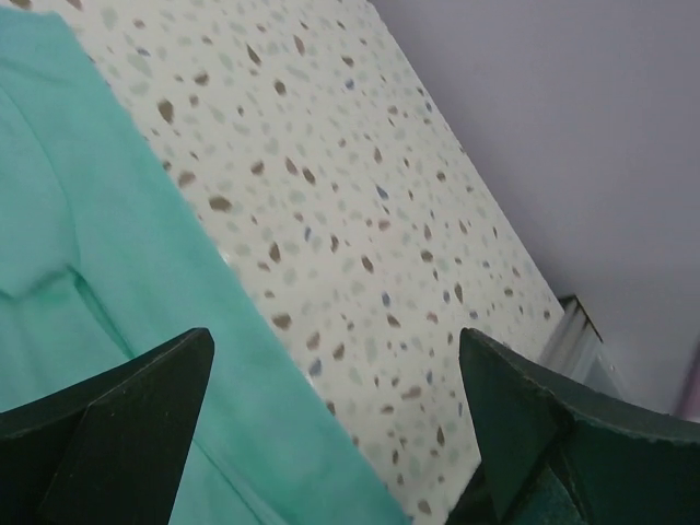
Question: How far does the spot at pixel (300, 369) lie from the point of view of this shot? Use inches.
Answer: 15.9 inches.

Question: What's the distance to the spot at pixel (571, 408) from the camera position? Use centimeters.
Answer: 7.8 centimeters.

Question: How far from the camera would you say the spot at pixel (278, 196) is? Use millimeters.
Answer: 440 millimeters.

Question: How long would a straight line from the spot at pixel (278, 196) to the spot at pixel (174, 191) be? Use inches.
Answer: 4.0 inches.

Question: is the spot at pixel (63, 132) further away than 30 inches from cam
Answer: Nope.

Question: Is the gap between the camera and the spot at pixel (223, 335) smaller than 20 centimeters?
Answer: Nope.

